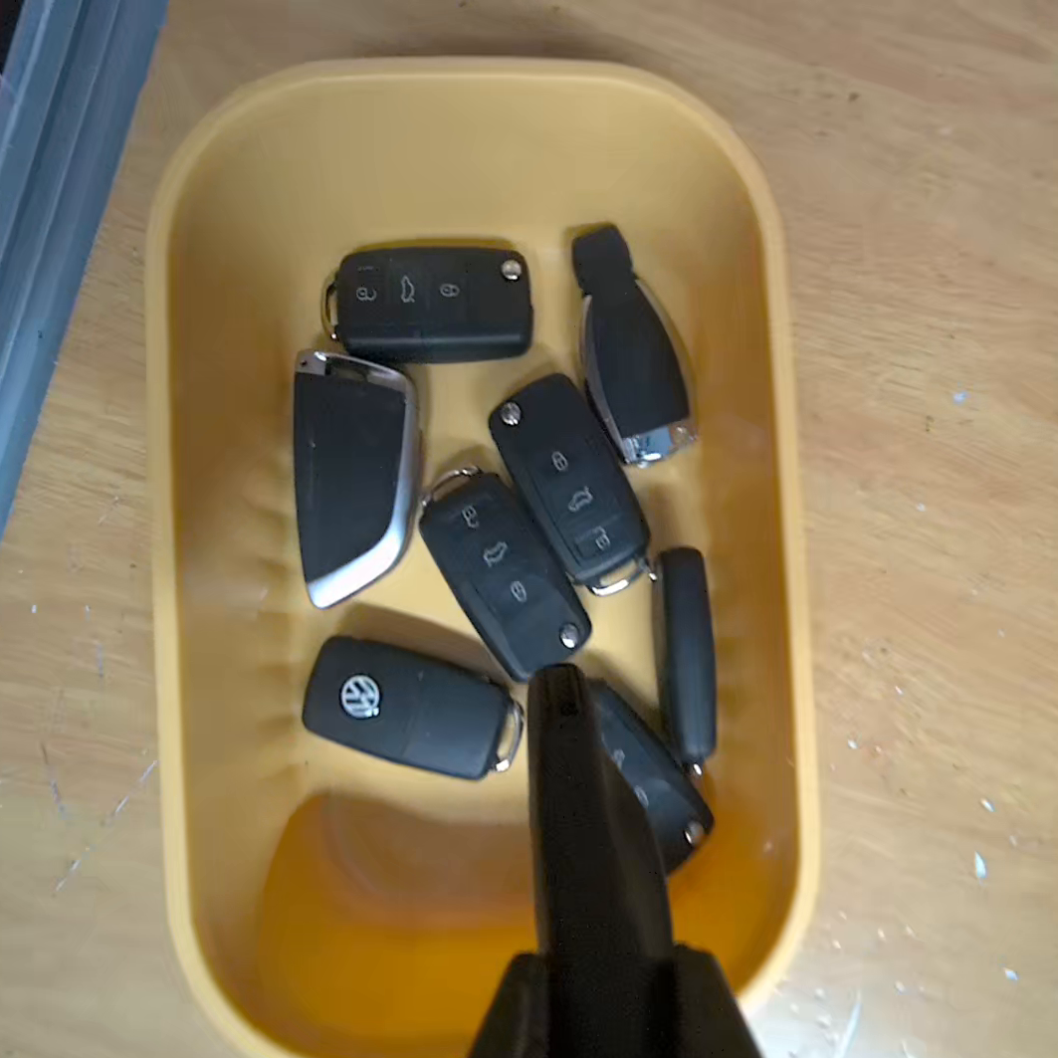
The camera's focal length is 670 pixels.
**Question:** If the right half of the photo were blacked out, could you still see the chrome-tipped fob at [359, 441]?
**Answer:** yes

**Question:** Is the chrome-tipped fob less or more of a hazard to an arm working on the right side of the view than to one on the left?
**Answer:** less

